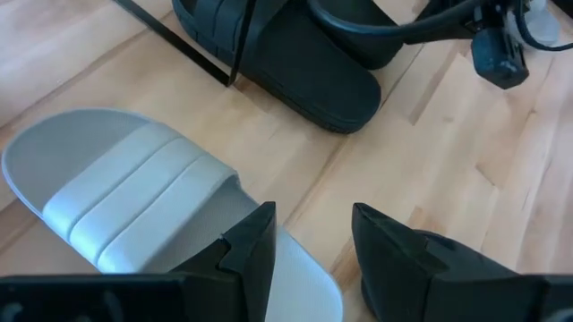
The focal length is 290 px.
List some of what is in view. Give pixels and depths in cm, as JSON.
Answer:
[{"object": "grey slide", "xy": [125, 193], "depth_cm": 17.7}]

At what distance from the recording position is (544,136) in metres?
0.398

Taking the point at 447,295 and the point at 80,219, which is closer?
the point at 447,295

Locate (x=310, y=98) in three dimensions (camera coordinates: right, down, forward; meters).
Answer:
(0.020, -0.061, 0.274)

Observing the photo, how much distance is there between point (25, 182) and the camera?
0.616ft

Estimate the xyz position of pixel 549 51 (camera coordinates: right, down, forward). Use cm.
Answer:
(41.9, -18.1, 46.2)

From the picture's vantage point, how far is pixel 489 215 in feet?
1.076

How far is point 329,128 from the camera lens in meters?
0.289

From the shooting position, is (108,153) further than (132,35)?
No

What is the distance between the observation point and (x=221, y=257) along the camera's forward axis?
6.4 cm

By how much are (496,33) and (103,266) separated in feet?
1.062

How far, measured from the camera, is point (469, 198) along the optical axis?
1.073ft

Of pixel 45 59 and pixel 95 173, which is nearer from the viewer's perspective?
pixel 95 173

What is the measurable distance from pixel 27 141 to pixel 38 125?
13 millimetres

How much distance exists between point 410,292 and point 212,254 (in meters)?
0.046

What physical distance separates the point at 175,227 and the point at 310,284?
11.2 cm

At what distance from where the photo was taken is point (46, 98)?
0.230 metres

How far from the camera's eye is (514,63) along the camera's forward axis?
8.93 inches
